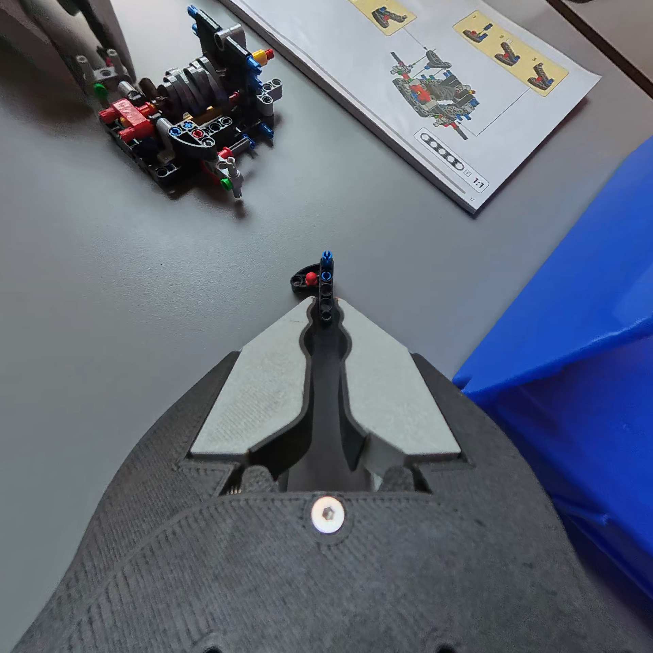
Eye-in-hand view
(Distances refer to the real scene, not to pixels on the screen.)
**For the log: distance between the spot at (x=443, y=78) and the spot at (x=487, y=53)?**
0.058m.

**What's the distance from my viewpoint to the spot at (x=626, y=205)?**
0.136m.

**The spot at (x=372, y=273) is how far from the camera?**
0.169m.

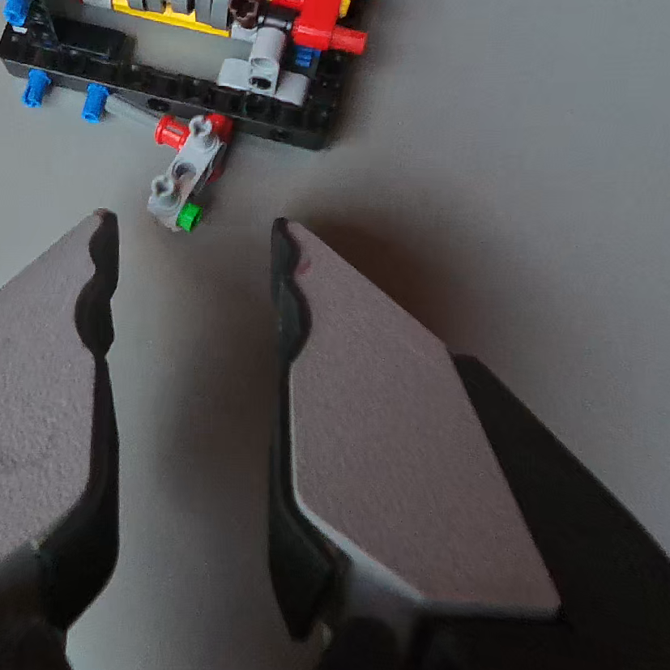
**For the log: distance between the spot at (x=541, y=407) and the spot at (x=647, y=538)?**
0.096m.

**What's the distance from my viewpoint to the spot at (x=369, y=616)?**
0.071m.

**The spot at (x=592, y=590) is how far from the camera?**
0.073m.

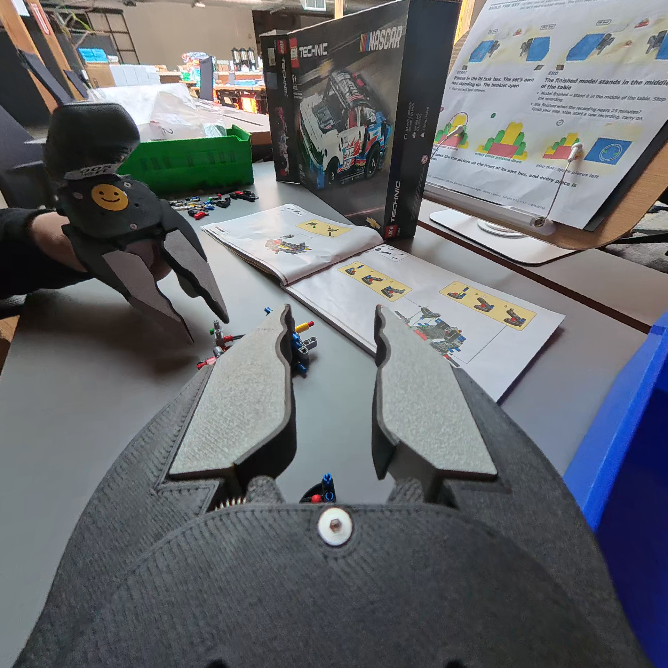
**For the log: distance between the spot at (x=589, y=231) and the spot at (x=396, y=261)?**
0.220m.

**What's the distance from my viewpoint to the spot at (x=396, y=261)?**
0.405m.

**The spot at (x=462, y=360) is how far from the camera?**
0.266m.

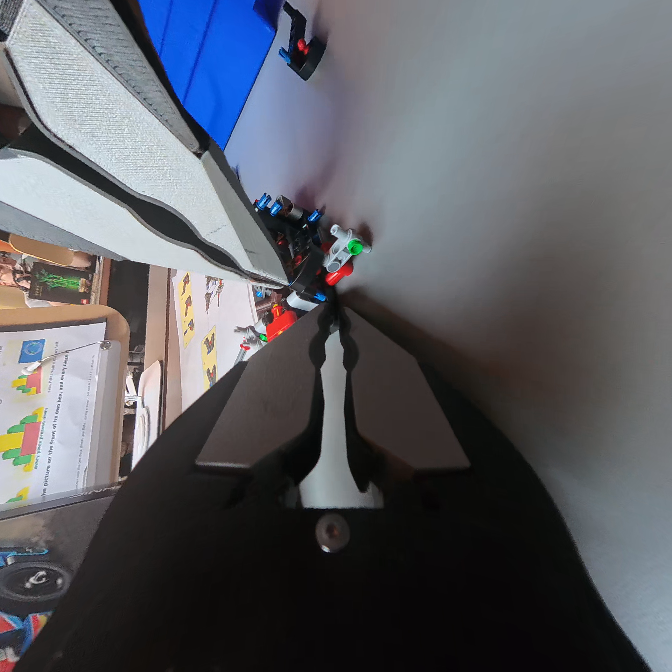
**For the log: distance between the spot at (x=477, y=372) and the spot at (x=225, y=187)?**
0.110m.

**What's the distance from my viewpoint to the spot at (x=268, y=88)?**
0.257m.

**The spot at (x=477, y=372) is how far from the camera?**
0.101m.

